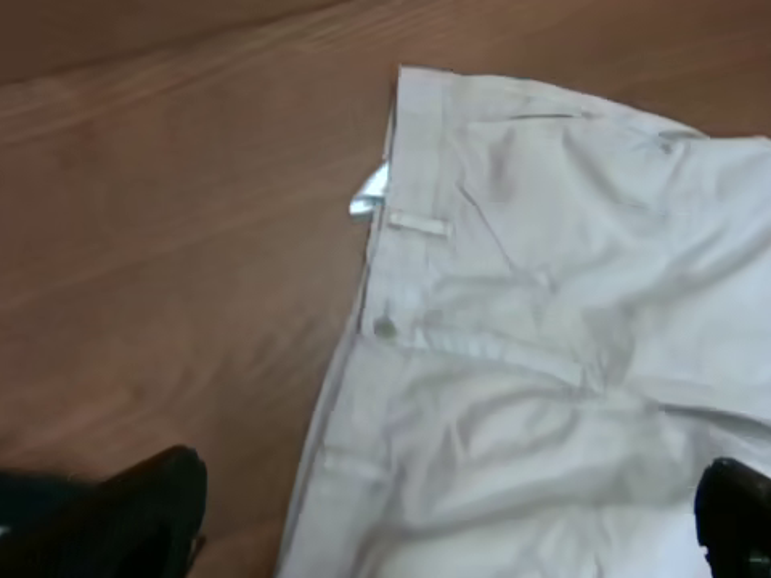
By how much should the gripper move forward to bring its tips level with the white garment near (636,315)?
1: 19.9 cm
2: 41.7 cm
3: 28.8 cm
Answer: 3: 28.8 cm
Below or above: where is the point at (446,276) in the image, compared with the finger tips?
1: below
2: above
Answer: 2: above
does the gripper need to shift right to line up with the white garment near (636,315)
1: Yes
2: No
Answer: 1: Yes
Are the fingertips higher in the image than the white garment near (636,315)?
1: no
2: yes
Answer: 1: no
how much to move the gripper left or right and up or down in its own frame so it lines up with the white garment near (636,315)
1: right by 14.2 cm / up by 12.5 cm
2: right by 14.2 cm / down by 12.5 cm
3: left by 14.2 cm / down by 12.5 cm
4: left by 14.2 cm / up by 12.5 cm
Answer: 2: right by 14.2 cm / down by 12.5 cm
